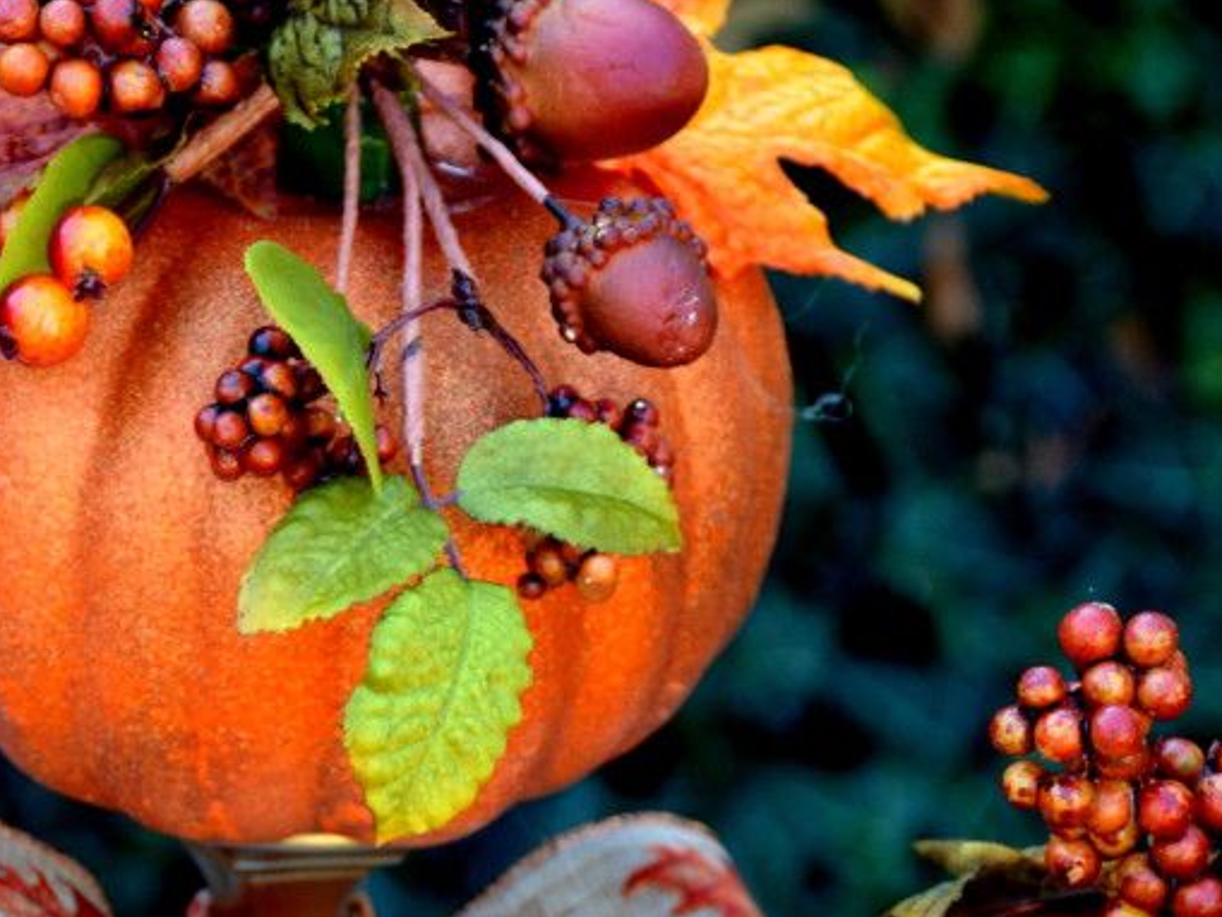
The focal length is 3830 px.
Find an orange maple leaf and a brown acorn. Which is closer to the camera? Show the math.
Orange maple leaf: pixel (788, 130), depth ≈ 56.0 cm
Brown acorn: pixel (591, 70), depth ≈ 50.3 cm
Depths: 50.3 < 56.0
Answer: brown acorn
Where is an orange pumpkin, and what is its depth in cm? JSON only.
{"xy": [159, 550], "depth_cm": 52.2}
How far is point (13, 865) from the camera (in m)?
0.596
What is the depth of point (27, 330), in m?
0.495
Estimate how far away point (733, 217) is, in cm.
55.5
